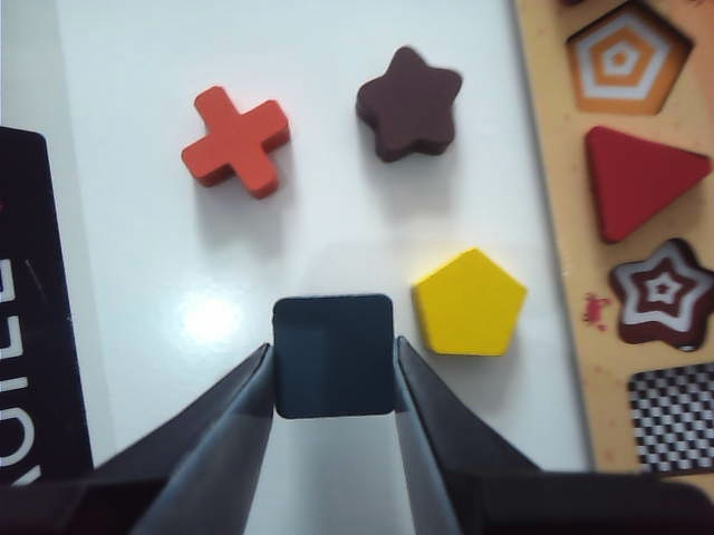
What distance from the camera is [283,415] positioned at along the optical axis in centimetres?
13.1

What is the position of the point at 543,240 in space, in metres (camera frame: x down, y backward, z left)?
(-0.009, -0.168, -0.059)

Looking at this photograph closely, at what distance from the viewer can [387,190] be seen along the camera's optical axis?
0.557 feet

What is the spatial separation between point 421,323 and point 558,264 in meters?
0.049

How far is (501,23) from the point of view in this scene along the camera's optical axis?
0.170 m

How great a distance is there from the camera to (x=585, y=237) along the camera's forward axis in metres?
0.163

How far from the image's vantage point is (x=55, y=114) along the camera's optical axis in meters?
0.207

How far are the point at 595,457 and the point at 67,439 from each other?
19.4 cm

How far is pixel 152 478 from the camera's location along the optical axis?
3.15 inches

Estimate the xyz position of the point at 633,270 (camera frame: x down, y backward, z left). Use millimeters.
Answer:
(1, -163, -86)

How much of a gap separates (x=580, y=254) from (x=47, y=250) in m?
0.199

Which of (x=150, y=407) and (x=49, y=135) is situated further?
(x=49, y=135)

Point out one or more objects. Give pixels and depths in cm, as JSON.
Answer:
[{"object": "dark navy cube", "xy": [331, 354], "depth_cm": 13.2}, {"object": "yellow pentagon block", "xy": [469, 303], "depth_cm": 15.8}, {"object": "brown star block", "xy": [411, 103], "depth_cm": 15.9}, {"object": "orange cross block", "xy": [237, 140], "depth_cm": 15.4}]

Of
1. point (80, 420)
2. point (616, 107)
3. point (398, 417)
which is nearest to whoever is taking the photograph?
point (398, 417)

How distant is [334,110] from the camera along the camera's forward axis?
170 millimetres

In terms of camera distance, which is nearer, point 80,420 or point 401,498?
point 401,498

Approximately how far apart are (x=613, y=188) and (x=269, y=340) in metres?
0.117

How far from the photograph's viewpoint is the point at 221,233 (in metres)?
0.167
